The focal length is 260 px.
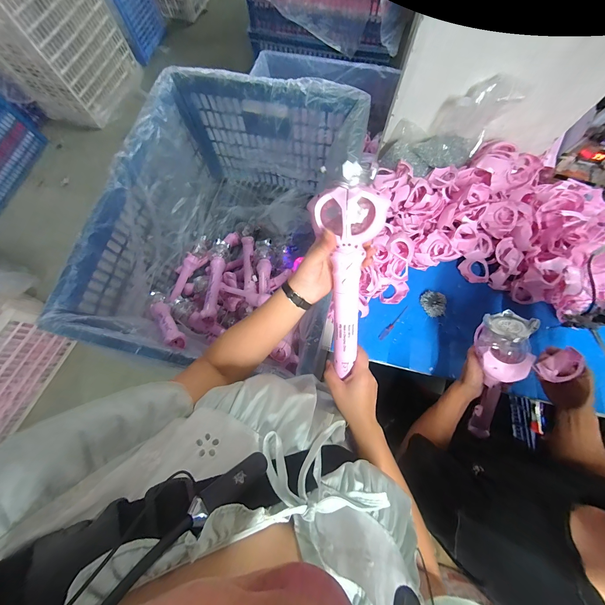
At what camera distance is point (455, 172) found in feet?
2.121

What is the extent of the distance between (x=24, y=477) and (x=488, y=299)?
846 mm

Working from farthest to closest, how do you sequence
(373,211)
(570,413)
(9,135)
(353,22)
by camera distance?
(9,135) → (353,22) → (570,413) → (373,211)

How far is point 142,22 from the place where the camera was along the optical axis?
6.008ft

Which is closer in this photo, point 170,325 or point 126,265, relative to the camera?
point 170,325

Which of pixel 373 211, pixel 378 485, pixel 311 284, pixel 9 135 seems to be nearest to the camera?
pixel 378 485

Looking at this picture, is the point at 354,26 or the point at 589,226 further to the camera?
the point at 354,26

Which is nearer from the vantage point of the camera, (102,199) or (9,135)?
(102,199)

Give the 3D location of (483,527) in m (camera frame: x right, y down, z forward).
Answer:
(0.238, 0.296, 0.341)

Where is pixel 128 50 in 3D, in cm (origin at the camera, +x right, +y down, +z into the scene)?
(-122.5, -177.8, 182.7)

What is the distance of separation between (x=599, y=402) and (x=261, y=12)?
212.5 centimetres

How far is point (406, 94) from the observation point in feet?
2.086

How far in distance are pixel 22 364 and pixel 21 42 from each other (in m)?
1.697

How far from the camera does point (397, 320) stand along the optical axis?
0.687 metres

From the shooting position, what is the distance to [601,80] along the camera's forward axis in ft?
1.692

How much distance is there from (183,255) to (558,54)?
3.662ft

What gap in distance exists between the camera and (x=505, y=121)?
625mm

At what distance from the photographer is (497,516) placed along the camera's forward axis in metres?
0.338

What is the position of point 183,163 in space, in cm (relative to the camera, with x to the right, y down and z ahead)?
(-40.8, -47.4, 88.5)

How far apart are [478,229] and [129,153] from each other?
0.943m

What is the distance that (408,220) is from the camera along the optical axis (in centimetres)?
68.8

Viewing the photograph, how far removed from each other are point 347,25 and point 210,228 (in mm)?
1203

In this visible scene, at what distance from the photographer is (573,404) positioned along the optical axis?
51.7 cm
